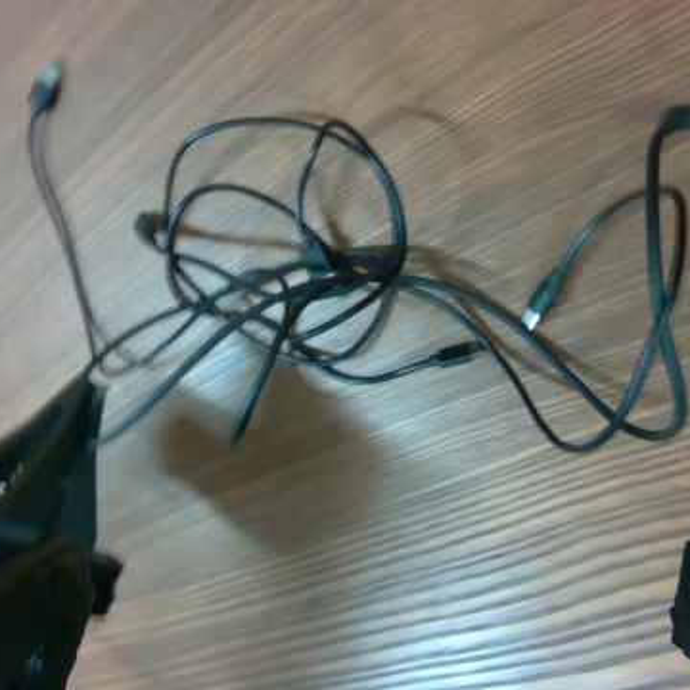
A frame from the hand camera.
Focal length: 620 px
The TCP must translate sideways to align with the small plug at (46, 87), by 0.232 m left.
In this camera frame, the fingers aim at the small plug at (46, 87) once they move up.
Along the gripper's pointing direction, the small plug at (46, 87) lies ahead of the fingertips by 0.369 m.
